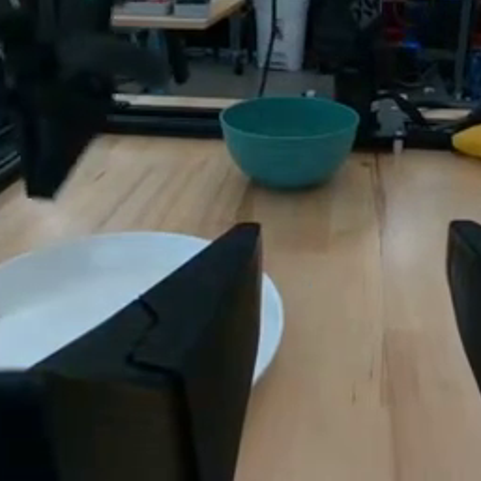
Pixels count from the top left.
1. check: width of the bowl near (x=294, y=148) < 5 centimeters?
no
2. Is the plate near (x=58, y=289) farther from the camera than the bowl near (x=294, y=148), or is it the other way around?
bowl
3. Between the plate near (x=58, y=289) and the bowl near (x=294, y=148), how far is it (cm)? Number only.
25.9
